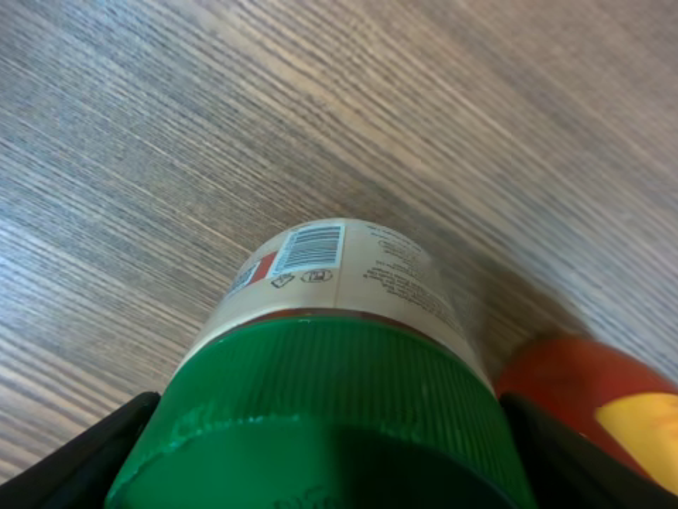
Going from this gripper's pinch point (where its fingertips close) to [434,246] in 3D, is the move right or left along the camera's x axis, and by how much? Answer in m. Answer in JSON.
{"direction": "right", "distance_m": 0.038}

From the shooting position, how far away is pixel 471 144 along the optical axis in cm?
16.3

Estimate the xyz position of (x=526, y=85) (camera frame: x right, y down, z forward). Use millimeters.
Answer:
(65, -59, 159)

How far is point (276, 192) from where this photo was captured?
0.16m

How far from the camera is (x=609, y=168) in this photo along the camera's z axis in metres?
0.17

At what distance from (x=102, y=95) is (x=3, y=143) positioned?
0.04 m

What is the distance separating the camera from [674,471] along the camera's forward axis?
120 millimetres

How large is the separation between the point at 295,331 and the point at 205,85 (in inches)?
4.35

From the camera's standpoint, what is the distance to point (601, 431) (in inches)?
5.36

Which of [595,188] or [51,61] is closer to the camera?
[51,61]

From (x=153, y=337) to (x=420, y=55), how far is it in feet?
0.46

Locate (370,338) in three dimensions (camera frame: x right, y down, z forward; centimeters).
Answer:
(0.5, 1.3, 7.0)

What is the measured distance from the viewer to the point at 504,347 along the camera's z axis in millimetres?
186

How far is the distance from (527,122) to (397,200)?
0.175 feet

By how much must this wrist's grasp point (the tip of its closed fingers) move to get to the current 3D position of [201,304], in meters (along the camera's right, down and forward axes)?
(-0.049, -0.015, 0.074)

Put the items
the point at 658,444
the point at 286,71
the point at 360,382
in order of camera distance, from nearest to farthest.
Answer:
the point at 360,382 → the point at 658,444 → the point at 286,71

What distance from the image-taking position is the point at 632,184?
0.567 feet

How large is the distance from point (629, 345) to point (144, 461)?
198mm

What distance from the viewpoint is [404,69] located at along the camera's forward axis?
155 millimetres

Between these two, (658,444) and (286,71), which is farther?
(286,71)

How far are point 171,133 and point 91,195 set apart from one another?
0.117 feet

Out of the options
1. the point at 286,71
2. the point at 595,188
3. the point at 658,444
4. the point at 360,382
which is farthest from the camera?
the point at 595,188

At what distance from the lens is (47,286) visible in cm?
16.2

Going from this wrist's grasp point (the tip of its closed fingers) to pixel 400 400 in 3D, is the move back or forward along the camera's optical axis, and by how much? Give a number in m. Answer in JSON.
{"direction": "back", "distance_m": 0.034}

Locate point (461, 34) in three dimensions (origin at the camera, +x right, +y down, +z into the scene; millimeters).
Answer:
(41, -73, 153)

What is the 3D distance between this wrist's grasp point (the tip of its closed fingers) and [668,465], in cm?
9.7

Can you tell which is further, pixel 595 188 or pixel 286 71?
pixel 595 188
